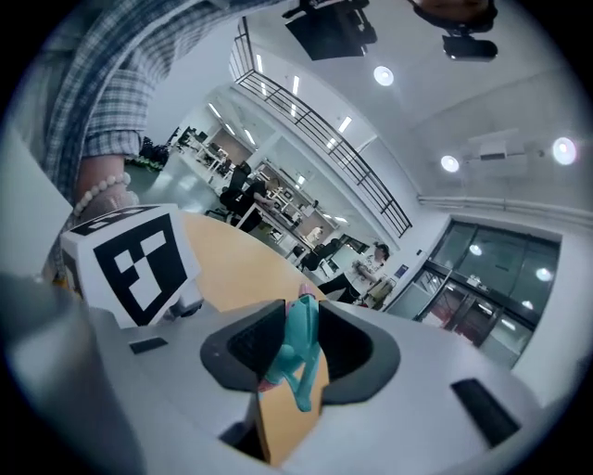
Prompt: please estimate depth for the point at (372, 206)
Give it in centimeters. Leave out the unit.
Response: 354.1

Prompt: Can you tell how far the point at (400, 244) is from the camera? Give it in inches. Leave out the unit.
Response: 149.6

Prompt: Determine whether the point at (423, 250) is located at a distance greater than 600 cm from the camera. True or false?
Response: False

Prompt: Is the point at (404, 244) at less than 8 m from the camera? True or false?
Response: True

